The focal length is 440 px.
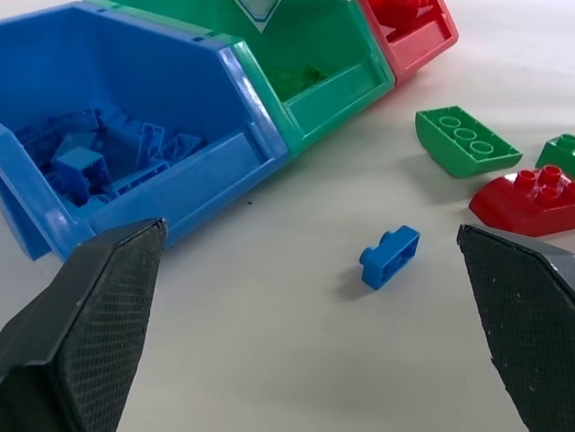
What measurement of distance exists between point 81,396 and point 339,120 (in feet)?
0.746

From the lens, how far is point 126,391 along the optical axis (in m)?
0.077

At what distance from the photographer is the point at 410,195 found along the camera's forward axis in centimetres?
25.7

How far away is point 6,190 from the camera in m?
0.172

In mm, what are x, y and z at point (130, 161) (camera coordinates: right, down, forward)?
(-93, -32, 258)

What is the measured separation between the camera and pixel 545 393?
71 mm

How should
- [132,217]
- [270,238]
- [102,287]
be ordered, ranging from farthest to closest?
[270,238] > [132,217] > [102,287]

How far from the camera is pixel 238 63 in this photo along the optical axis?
216mm

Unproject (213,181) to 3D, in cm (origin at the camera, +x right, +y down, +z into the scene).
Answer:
(-3.4, -1.6, 19.8)

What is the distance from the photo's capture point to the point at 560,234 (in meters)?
0.230

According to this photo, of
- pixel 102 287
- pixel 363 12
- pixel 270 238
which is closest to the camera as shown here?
pixel 102 287

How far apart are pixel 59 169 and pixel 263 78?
11.6cm

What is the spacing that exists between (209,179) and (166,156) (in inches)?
2.16

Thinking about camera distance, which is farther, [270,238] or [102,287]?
[270,238]

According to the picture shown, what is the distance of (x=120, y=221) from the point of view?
0.169 meters

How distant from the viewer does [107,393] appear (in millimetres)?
69

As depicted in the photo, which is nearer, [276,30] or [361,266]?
[361,266]

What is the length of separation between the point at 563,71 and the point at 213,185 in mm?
372

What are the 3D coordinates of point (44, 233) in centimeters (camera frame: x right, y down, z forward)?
(-8.7, 0.6, 15.4)

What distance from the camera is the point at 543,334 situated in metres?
0.072

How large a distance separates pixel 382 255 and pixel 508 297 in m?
0.112

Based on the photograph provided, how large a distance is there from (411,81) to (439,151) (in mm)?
137
